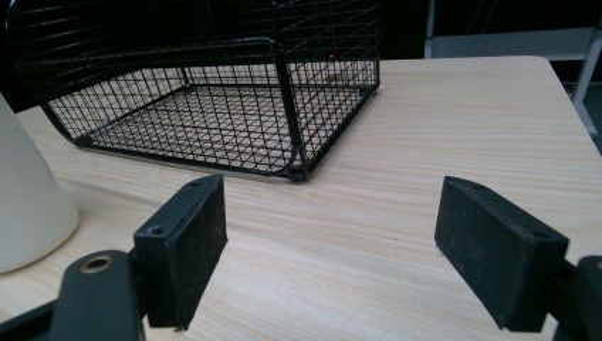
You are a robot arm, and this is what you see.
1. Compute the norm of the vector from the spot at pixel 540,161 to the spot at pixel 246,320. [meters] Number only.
0.225
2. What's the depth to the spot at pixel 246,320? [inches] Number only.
5.8
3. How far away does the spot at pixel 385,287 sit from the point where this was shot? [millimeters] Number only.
152
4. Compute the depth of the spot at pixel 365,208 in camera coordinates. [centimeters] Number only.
20.4
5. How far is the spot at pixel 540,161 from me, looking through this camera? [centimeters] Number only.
21.9
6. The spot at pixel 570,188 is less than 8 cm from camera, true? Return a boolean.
false
